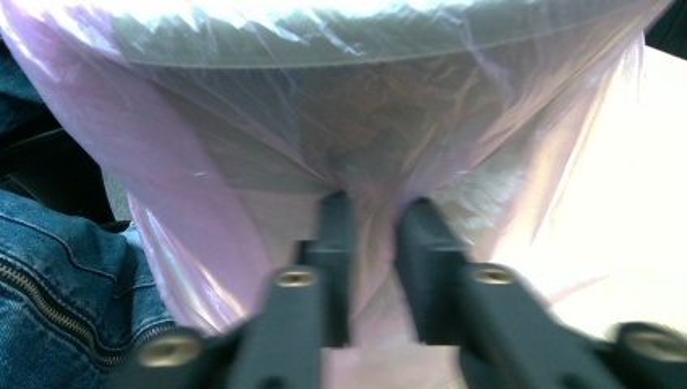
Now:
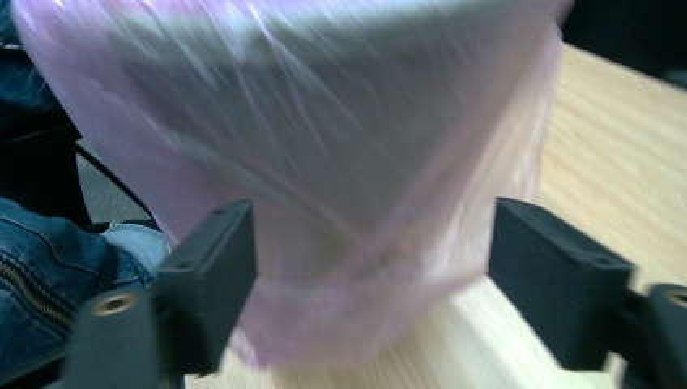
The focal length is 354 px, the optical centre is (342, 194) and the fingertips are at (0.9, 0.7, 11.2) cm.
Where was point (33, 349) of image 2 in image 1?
[46, 363]
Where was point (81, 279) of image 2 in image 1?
[99, 285]
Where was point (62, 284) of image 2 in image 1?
[79, 291]
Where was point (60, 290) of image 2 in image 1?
[77, 298]
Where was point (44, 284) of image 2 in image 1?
[60, 292]
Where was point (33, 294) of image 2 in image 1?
[47, 303]
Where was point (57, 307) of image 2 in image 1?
[73, 316]
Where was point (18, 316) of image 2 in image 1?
[31, 329]
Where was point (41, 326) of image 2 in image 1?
[55, 338]
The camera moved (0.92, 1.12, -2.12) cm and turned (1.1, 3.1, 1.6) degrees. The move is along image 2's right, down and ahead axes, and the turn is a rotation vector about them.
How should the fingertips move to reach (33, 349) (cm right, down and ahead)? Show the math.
Match in image 1: (46, 363)
Lens distortion: small
Without the rotation = (46, 363) rotated by (-1.1, -3.1, -1.6) degrees = (14, 389)
Shift in y = 389 - 349 = 40 px
Pixels from centre = 389 - 194 = 195 px
Depth = (focal length * move down - pixels from centre * move ahead) / shift = (354 * 1.12 - 195 * (-2.12)) / 40 = (396.48 - (-413.4)) / 40 = 809.88 / 40 = 20.2 cm
Right of the camera ≈ -17.8 cm
Down from the camera ≈ 8.9 cm
Offset = (right, down, depth) - fingertips = (-17.8, 8.9, 20.2) - (0.9, 0.7, 11.2) = (-18.7, 8.2, 9.0) cm
Would closing now pinch that exact spot? no
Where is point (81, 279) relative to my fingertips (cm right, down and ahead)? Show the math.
Match in image 1: (99, 285)
Lens distortion: small
Without the rotation = (99, 285) rotated by (-1.1, -3.1, -1.6) degrees = (71, 303)
Shift in y = 303 - 279 = 24 px
Pixels from centre = 303 - 194 = 109 px
Depth = (focal length * move down - pixels from centre * move ahead) / shift = (354 * 1.12 - 109 * (-2.12)) / 24 = (396.48 - (-231.08)) / 24 = 627.56 / 24 = 26.1 cm
Right of the camera ≈ -19.5 cm
Down from the camera ≈ 6.4 cm
Offset = (right, down, depth) - fingertips = (-19.5, 6.4, 26.1) - (0.9, 0.7, 11.2) = (-20.4, 5.7, 14.9) cm
Would closing now pinch that exact spot? no
